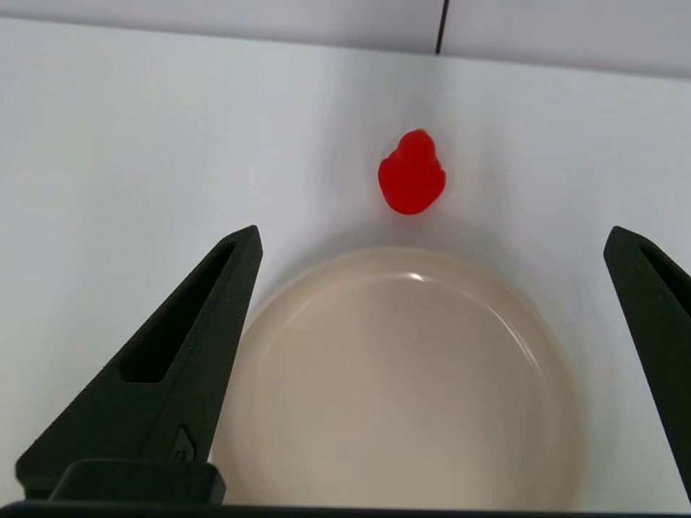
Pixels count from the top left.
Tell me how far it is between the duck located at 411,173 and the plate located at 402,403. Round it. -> Roughly 15 cm
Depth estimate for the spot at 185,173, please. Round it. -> Roughly 35 cm
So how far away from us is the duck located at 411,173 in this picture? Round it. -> Roughly 31 cm
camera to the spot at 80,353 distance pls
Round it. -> Roughly 32 cm
